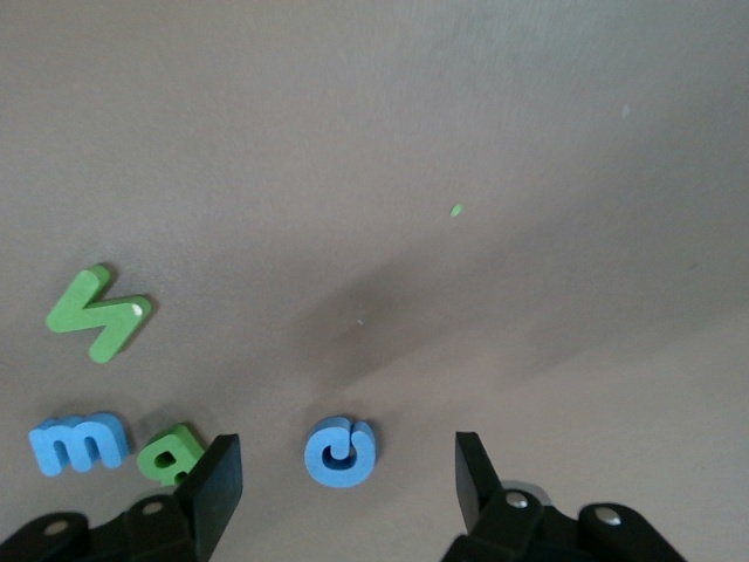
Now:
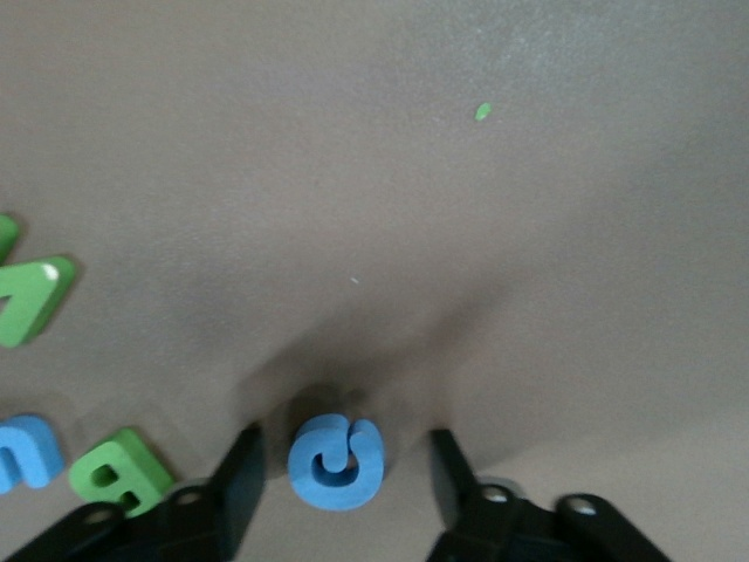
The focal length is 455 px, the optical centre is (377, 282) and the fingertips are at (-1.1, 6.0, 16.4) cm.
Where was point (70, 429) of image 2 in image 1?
[137, 424]
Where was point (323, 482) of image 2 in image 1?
[330, 467]
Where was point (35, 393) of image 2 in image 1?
[114, 397]
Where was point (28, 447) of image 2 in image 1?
[107, 437]
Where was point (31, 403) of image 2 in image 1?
[109, 404]
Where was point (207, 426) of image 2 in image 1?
[243, 423]
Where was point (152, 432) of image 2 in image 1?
[201, 428]
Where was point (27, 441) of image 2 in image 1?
[106, 433]
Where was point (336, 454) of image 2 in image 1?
[341, 446]
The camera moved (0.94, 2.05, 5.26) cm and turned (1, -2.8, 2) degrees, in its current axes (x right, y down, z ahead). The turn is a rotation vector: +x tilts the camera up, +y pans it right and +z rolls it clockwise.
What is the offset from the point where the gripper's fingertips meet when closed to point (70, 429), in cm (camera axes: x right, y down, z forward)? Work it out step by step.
In image 1: (137, 424)
Lens distortion: small
Without the rotation = (137, 424) rotated by (-1, 2.8, -2) degrees = (169, 437)
Shift in x = 169 − 70 = 99 px
Pixels from centre = 169 − 377 = -208 px
Depth = (focal length × move right − pixels from centre × move ahead) ÷ shift = (455 × 0.94 − (-208) × 5.26) ÷ 99 = (427.7 − (-1094.08)) ÷ 99 = 1521.78 ÷ 99 = 15.4 cm
Right of the camera = (x − centre x) × depth ÷ focal length = (70 − 377) × 15.4 ÷ 455 = -10.4 cm
Down from the camera = (y − centre y) × depth ÷ focal length = (429 − 282) × 15.4 ÷ 455 = 5.0 cm
Offset = (right, down, depth) − fingertips = (-10.4, 5.0, 15.4) − (-1.1, 6.0, 16.4) = (-9.3, -1.0, -1.0) cm
Between the fingers? no
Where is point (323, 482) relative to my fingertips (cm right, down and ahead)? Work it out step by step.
In image 1: (330, 467)
Lens distortion: small
Without the rotation = (330, 467) rotated by (-1, 2.8, -2) degrees = (359, 477)
Shift in x = 359 − 323 = 36 px
Pixels from centre = 359 − 377 = -18 px
Depth = (focal length × move right − pixels from centre × move ahead) ÷ shift = (455 × 0.94 − (-18) × 5.26) ÷ 36 = (427.7 − (-94.68)) ÷ 36 = 522.38 ÷ 36 = 14.5 cm
Right of the camera = (x − centre x) × depth ÷ focal length = (323 − 377) × 14.5 ÷ 455 = -1.7 cm
Down from the camera = (y − centre y) × depth ÷ focal length = (482 − 282) × 14.5 ÷ 455 = 6.4 cm
Offset = (right, down, depth) − fingertips = (-1.7, 6.4, 14.5) − (-1.1, 6.0, 16.4) = (-0.6, 0.4, -1.9) cm
Between the fingers? yes
